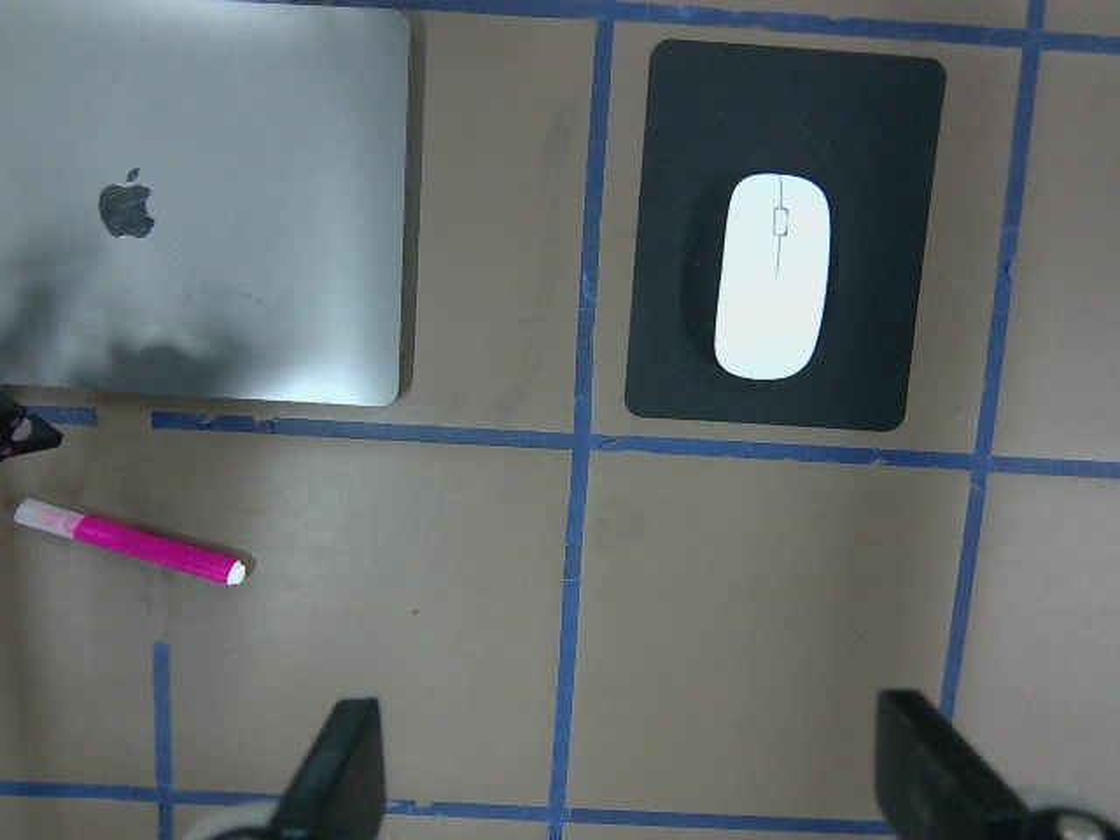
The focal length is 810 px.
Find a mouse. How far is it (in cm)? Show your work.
Location: (779, 217)
Edge pixels: (762, 378), (785, 173)
Size in pixels = √((785 - 762)² + (378 - 173)²) = 206 px
Physical size ≈ 11.2 cm
Distance = focal length × physical size / size in pixels = 810 × 11.2 / 206 = 44.0 cm
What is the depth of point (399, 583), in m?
0.49
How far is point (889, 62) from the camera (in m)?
0.45
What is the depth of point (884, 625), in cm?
49.8
